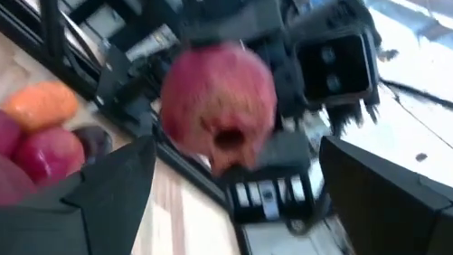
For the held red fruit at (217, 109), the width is 1.7 inches.
